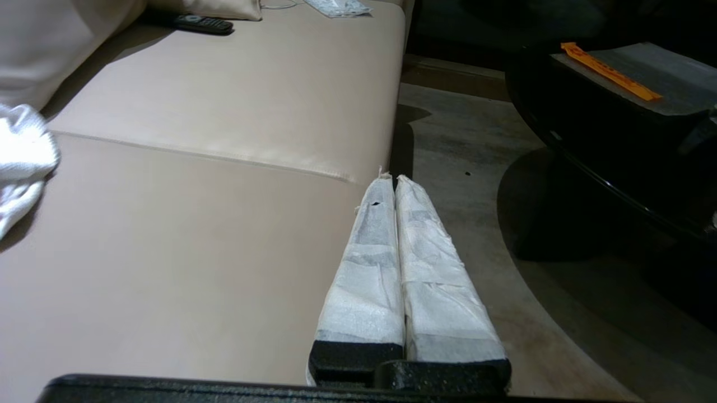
Q1. What's nearer the camera in this picture, the dark remote control at (201, 24) or the white cloth at (19, 162)?
A1. the white cloth

Q2. Quick check: how far is the beige leather sofa at (212, 168) from the white cloth at (19, 162)? No need to be exact.
A2. 19 centimeters

Q3. Can you estimate how far the dark remote control at (201, 24) is from the spot at pixel (664, 377)? No need to be exact.
A3. 125 centimeters

Q4. From the camera, how far is the beige leather sofa at (212, 168)? No need to be exact.
A4. 47 centimeters

Q5. How far back from the lens is the spot at pixel (175, 108)? No need to be exact.
A5. 56 centimeters

Q6. Report the depth value at the spot at pixel (636, 301). No need to be exact.
A6. 93 centimeters

